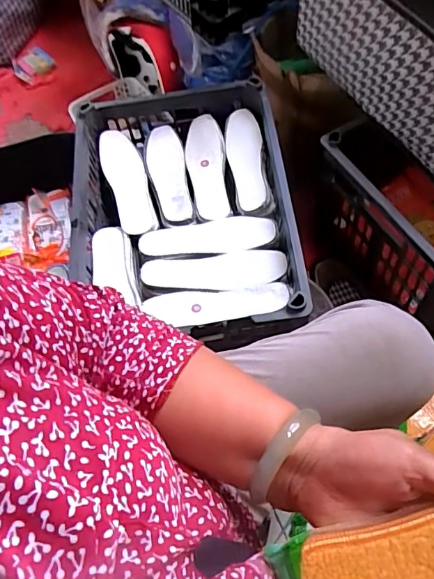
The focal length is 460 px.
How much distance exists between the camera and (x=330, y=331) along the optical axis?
1.453ft

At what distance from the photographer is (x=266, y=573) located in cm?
27.0

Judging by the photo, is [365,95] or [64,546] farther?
[365,95]

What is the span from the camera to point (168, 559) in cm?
22.4

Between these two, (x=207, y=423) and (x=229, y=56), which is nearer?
(x=207, y=423)

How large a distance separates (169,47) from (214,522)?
3.779 feet

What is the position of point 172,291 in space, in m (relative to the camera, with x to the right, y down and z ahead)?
(-0.068, 0.007, 0.728)

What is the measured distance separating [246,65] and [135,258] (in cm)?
50.9

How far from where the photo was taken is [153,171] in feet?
2.827

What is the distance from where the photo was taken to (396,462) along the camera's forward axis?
0.841ft

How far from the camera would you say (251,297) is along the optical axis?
70.4 centimetres

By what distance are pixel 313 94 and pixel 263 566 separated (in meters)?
0.814

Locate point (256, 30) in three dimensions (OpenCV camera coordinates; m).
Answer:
(0.078, -0.488, 0.942)

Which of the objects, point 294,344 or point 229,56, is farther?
point 229,56

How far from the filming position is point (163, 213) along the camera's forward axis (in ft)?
2.730

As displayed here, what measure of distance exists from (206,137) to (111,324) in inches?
25.06

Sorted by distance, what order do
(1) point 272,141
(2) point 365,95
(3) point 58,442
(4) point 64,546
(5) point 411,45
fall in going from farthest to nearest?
1. (1) point 272,141
2. (2) point 365,95
3. (5) point 411,45
4. (3) point 58,442
5. (4) point 64,546

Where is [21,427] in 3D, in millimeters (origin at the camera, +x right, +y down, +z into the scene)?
(-88, 63, 205)

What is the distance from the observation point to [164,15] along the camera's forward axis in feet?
3.799

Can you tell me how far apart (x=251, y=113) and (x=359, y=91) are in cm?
21.5

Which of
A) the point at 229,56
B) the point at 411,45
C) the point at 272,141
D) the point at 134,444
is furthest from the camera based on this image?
the point at 229,56

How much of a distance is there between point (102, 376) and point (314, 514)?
17.2cm

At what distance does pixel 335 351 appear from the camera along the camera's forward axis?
16.64 inches
